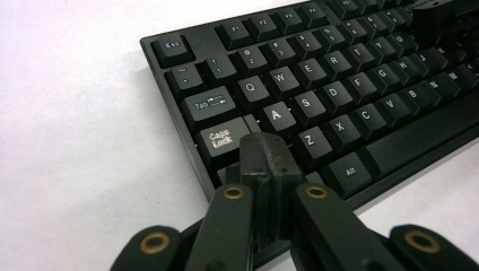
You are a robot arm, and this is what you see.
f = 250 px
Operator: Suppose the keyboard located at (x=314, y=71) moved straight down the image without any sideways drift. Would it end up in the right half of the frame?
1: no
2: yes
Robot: 2
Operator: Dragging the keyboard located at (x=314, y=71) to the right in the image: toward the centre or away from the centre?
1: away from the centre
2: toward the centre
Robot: 1
